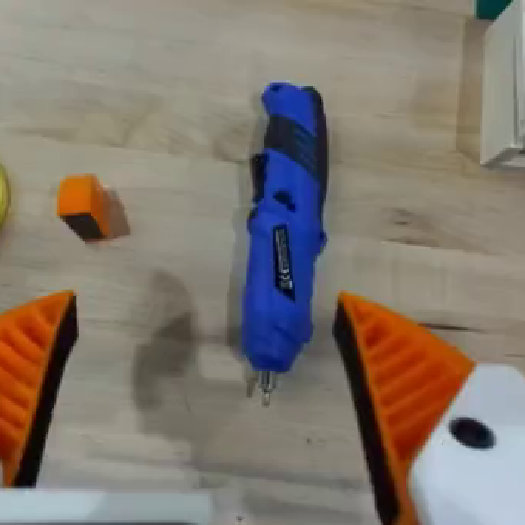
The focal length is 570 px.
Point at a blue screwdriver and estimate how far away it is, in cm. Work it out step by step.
Location: (287, 238)
Edge pixels: (278, 375), (294, 85)
Apparent size = √((294 − 278)² + (375 − 85)²) = 290 px
Physical size ≈ 20.6 cm
Distance from the camera = focal length × physical size ÷ apparent size = 570 × 20.6 ÷ 290 = 40.5 cm
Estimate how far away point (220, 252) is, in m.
0.424
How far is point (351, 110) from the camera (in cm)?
44.2
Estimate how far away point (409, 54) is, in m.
0.450
